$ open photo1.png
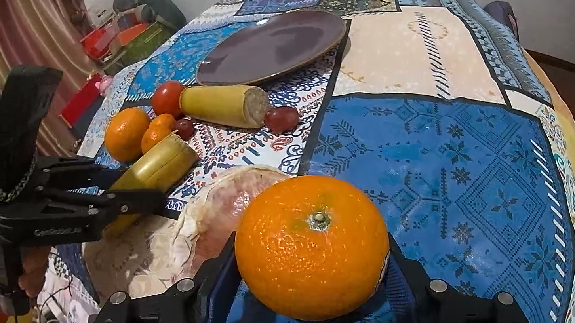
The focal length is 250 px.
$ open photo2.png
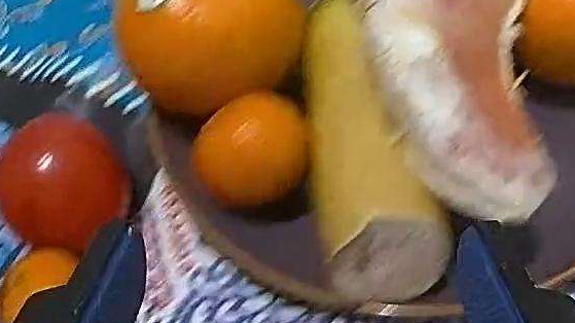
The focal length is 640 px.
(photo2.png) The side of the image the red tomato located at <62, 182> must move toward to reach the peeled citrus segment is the right.
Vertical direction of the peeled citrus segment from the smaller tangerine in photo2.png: up
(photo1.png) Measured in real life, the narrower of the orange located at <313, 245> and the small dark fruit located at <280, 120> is the small dark fruit.
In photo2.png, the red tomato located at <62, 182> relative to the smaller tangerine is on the left.
